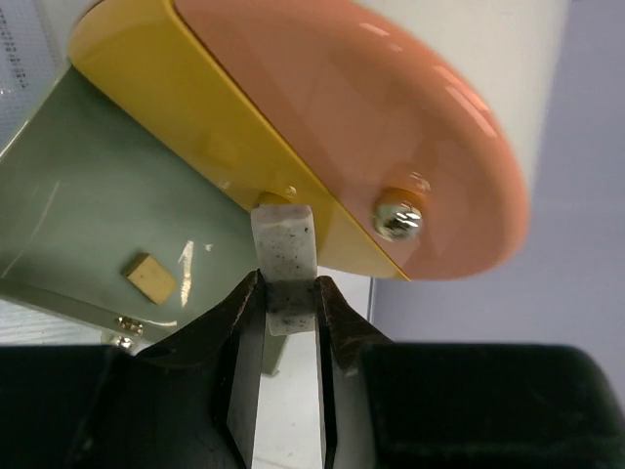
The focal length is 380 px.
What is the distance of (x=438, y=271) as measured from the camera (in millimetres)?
230

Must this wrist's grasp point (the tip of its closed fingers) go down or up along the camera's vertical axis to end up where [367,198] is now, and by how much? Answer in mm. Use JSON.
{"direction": "up", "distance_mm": 36}

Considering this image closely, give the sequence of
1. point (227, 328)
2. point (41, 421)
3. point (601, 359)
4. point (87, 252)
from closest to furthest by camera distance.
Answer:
point (41, 421), point (227, 328), point (87, 252), point (601, 359)

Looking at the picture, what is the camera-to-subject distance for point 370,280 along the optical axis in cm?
56.4

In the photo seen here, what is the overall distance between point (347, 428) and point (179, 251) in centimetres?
28.1

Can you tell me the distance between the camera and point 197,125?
0.592 feet

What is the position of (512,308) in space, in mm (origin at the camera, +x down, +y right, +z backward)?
(93, 276, -508)

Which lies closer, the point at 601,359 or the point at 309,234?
the point at 309,234

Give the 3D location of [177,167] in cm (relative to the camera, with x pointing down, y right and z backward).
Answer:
(-5.7, -10.3, -30.8)

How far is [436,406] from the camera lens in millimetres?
31

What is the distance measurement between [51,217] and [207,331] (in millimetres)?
211

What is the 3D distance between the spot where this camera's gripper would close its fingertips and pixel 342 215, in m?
0.070

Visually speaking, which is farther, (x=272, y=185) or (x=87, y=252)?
(x=87, y=252)

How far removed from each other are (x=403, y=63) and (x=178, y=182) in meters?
0.235

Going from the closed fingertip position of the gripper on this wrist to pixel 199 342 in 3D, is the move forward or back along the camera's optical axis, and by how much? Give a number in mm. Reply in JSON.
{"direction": "back", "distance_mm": 68}

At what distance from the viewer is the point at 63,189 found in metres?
0.246

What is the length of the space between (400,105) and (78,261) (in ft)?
0.774

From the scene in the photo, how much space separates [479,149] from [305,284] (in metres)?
0.079

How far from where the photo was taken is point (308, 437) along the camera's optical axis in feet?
1.584

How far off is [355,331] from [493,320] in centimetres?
50.7

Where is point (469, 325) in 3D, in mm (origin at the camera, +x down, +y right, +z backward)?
(125, 234, -543)

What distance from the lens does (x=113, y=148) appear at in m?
0.268

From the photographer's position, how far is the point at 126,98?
0.182 metres

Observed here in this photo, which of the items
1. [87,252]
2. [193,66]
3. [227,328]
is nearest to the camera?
[227,328]

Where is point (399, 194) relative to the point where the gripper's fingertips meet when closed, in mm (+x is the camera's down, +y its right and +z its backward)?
(-36, 47, -18)

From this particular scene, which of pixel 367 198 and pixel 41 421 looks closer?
pixel 41 421

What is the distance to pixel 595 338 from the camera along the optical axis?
0.451m
